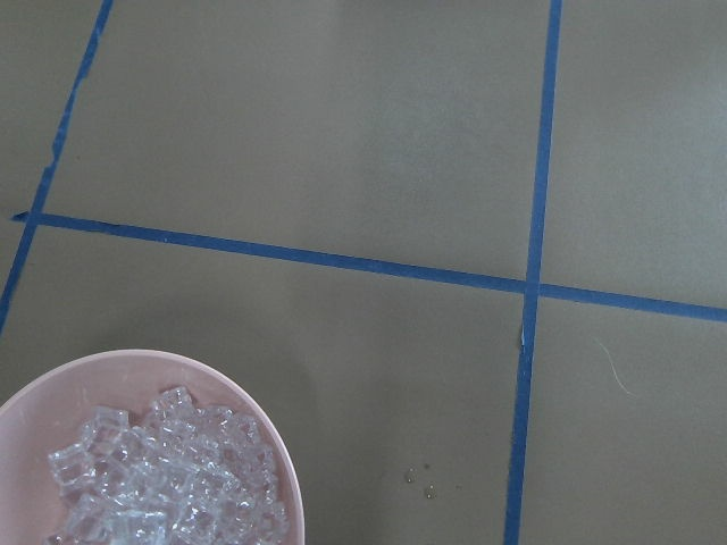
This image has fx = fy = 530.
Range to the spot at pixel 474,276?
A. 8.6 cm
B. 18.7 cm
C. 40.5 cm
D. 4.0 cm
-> C
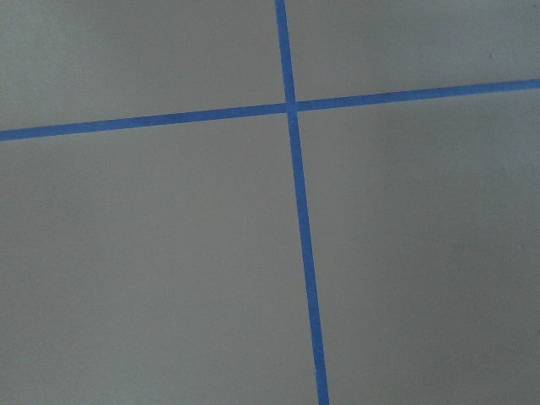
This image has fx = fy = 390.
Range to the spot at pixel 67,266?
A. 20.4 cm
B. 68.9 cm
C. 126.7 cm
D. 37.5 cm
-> D
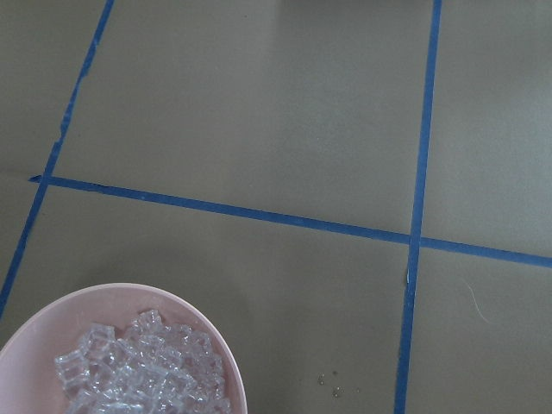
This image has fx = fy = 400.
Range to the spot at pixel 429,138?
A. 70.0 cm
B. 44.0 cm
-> B
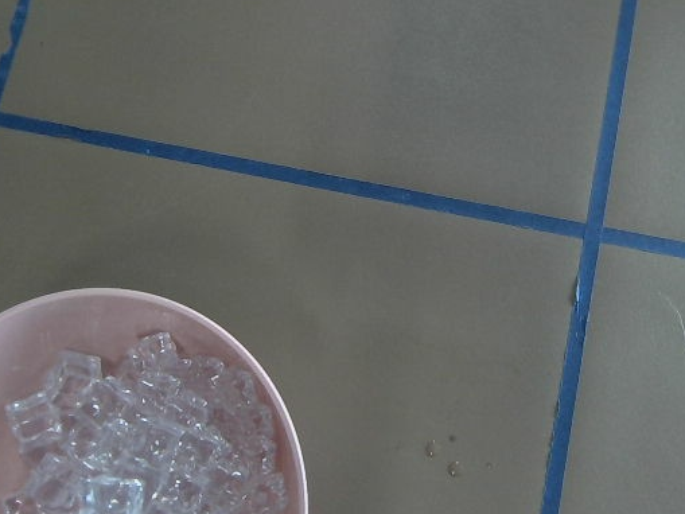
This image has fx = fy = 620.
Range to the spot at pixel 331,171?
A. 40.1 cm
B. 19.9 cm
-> A
